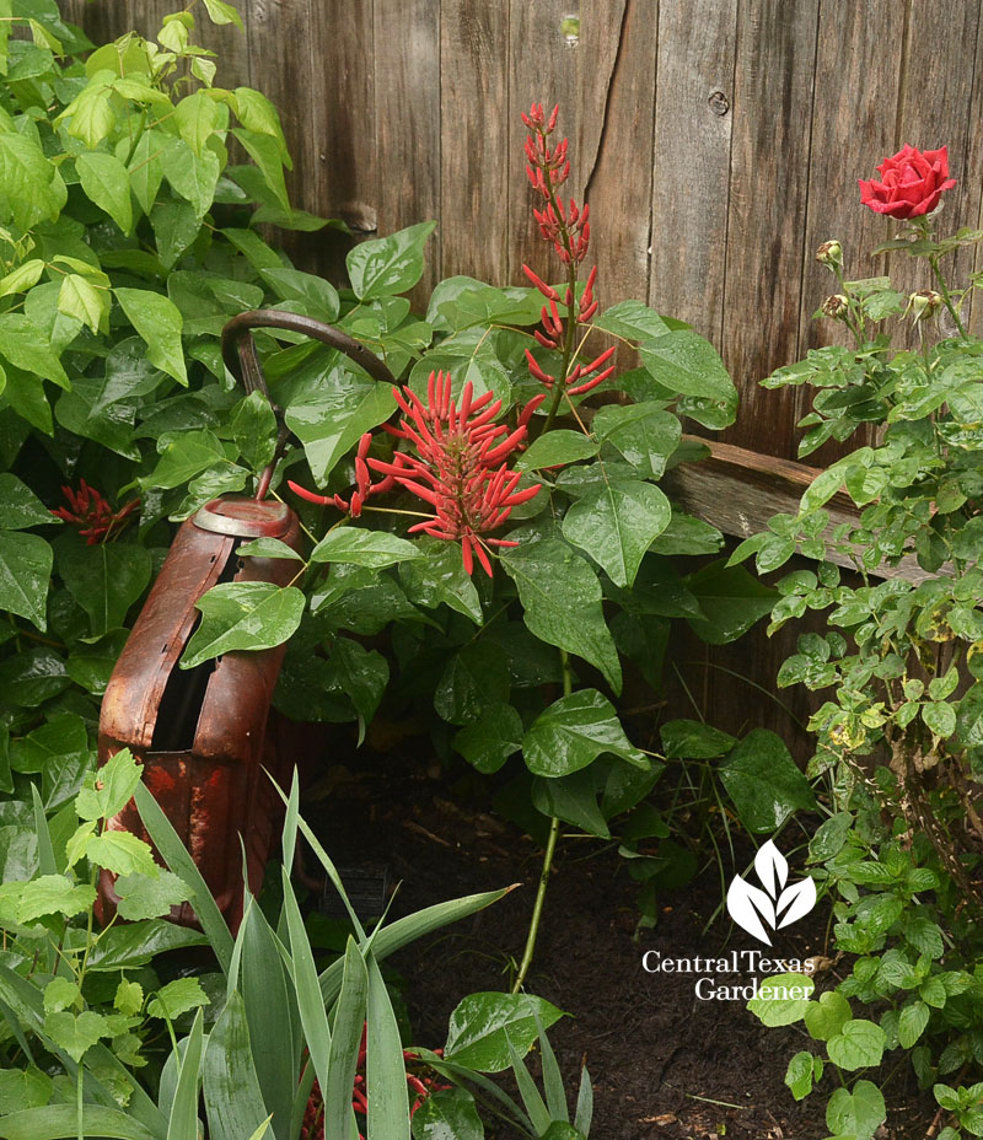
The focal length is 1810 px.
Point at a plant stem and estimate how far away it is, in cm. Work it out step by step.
Position in the image: (547, 860)
Opposite edges: (515, 993), (564, 649)
Size in pixels = √((564 - 515)² + (993 - 649)²) = 347 px
True size ≈ 27.2 cm
Distance from the camera = focal length × true size / size in pixels = 1810 × 27.2 / 347 = 141.9 cm
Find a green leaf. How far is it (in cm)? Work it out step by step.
Position in the image: (564, 603)
Opposite edges: (524, 546), (621, 686)
Size in pixels = √((621 - 524)² + (686 - 546)²) = 170 px
True size ≈ 12.2 cm
Distance from the camera = focal length × true size / size in pixels = 1810 × 12.2 / 170 = 129.9 cm
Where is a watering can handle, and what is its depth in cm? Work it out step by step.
Position in the image: (252, 367)
Opposite edges: (232, 375), (363, 345)
Size in pixels = √((363 - 232)² + (375 - 345)²) = 134 px
True size ≈ 10.1 cm
Distance from the camera = focal length × true size / size in pixels = 1810 × 10.1 / 134 = 136.4 cm
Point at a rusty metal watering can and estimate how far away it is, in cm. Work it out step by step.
Position in the image: (221, 693)
Opposite edges: (177, 919), (266, 310)
Size in pixels = √((266 - 177)² + (919 - 310)²) = 615 px
True size ≈ 42.7 cm
Distance from the camera = focal length × true size / size in pixels = 1810 × 42.7 / 615 = 125.7 cm
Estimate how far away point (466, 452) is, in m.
1.17
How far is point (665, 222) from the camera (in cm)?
151.5
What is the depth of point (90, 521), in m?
1.50
